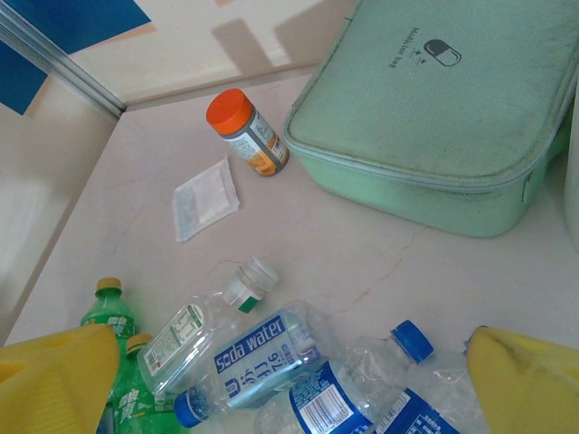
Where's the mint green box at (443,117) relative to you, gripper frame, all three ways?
right: 118 mm, then up: 18 mm, then forward: 212 mm
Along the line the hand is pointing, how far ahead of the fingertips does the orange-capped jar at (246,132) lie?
324 mm
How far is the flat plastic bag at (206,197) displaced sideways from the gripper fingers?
left: 118 mm
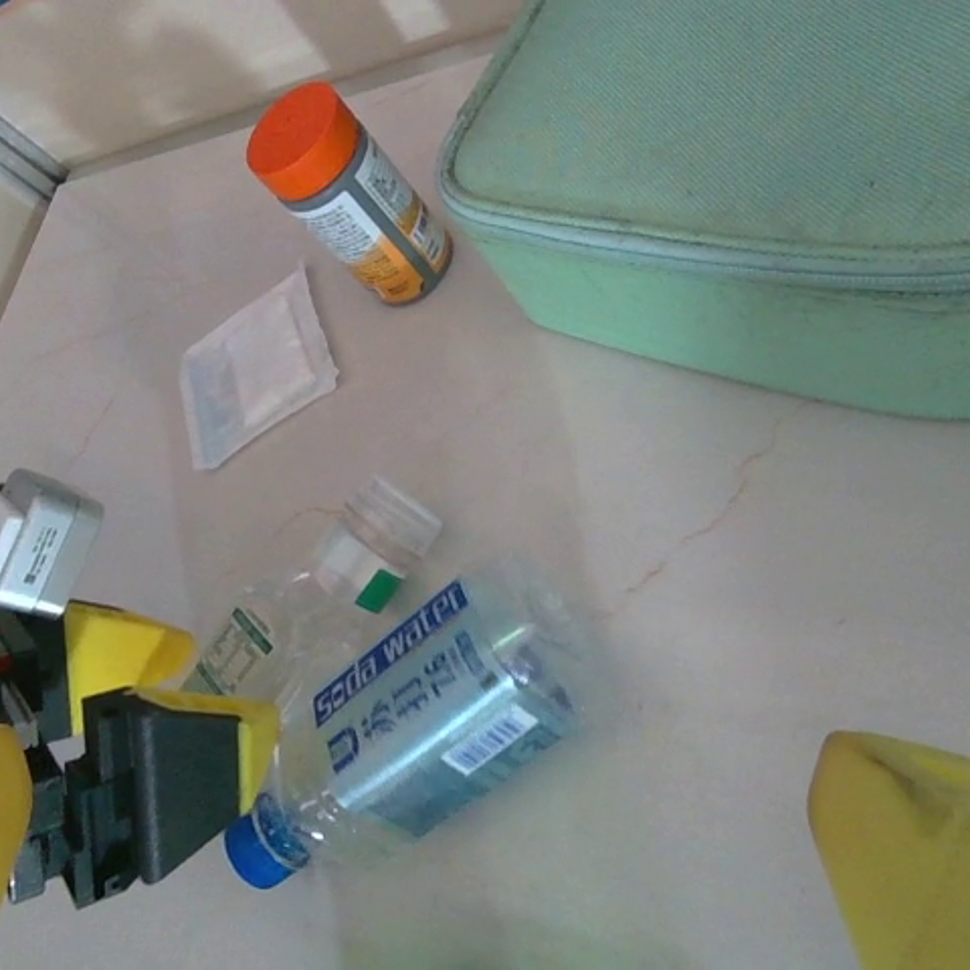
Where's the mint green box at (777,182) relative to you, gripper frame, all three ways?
right: 107 mm, then up: 47 mm, then forward: 182 mm
